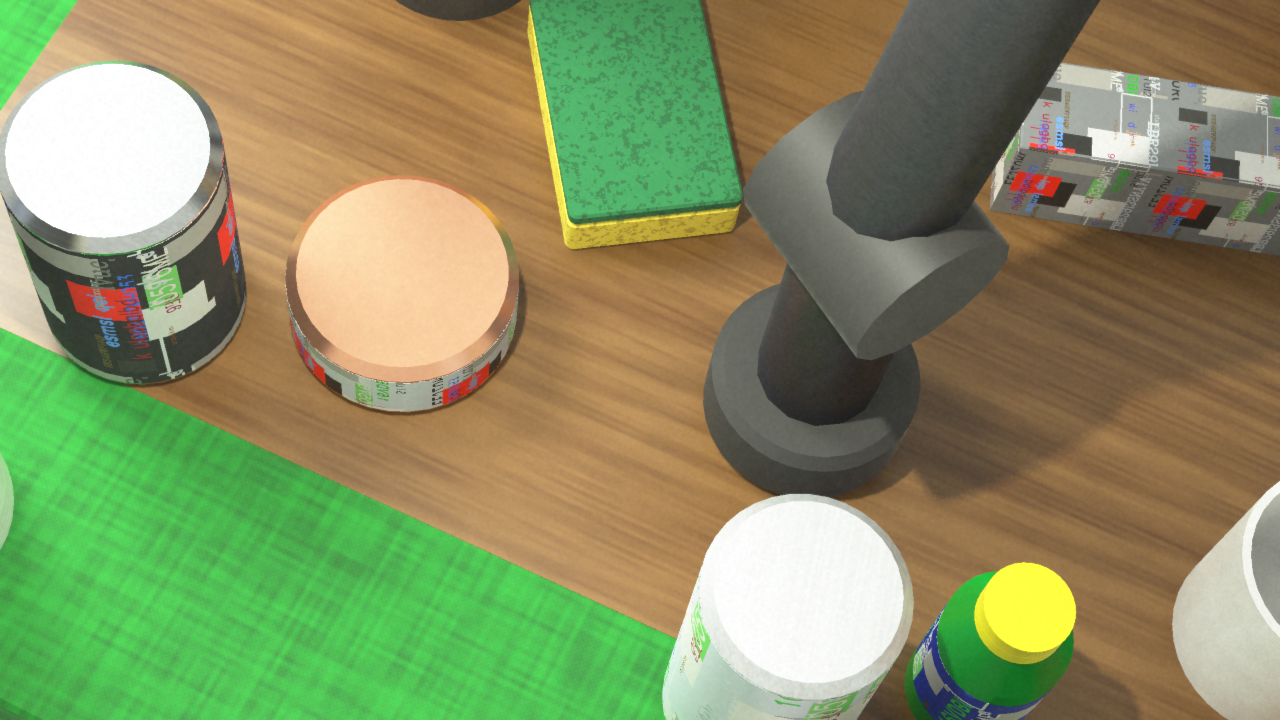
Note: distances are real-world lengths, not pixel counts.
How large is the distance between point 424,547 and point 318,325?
0.09 m

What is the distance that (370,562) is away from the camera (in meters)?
0.77

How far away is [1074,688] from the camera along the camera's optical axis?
2.545 feet

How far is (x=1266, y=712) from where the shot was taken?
0.76 m

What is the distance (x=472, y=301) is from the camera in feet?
2.56

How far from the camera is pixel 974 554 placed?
0.79 meters

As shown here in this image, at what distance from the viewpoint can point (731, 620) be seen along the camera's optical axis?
646 millimetres

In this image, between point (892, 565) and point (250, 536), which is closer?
point (892, 565)

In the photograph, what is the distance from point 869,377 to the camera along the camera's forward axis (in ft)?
2.44

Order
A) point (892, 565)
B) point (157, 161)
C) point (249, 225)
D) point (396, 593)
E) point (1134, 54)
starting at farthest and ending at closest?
point (1134, 54)
point (249, 225)
point (396, 593)
point (157, 161)
point (892, 565)

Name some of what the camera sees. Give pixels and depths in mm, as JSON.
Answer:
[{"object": "can", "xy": [790, 616], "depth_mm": 649}]

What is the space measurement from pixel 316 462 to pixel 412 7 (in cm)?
20.0

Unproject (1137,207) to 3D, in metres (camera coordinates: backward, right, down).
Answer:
(-0.841, 0.194, -0.060)

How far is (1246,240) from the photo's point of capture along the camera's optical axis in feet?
2.80

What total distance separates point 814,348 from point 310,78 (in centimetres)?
25.6

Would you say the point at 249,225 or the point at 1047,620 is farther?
the point at 249,225

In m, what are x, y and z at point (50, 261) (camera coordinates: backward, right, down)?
(-0.712, -0.195, -0.033)

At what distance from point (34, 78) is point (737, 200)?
11.02 inches
